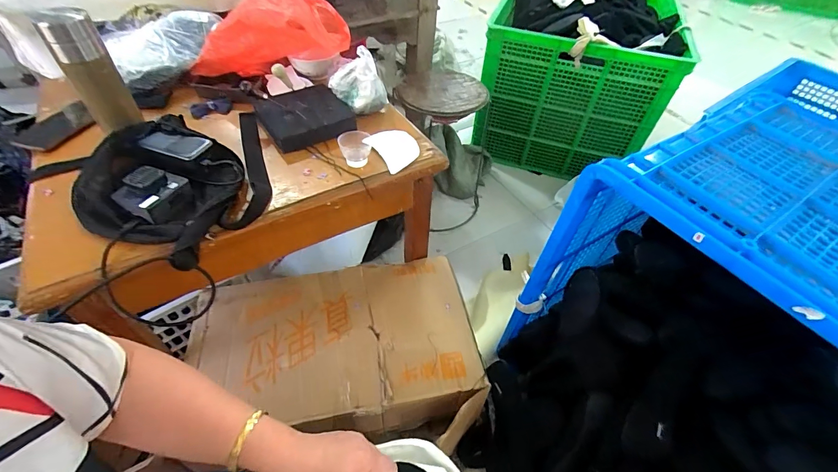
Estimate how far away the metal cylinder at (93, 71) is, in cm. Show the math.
Opposite edges: (52, 8), (126, 126)
True size ≈ 22.3 cm
Size in the image = sqrt((126 - 52)^2 + (126 - 8)^2) = 139 px
Focal length ≈ 380 px
Distance from the camera = focal length * true size / size in the image = 380 * 22.3 / 139 = 61.0 cm
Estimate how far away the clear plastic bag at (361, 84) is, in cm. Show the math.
Opposite edges: (340, 66), (384, 107)
True size ≈ 11.4 cm
Size in the image = sqrt((384 - 340)^2 + (107 - 66)^2) = 60 px
Distance from the camera = focal length * true size / size in the image = 380 * 11.4 / 60 = 72.2 cm
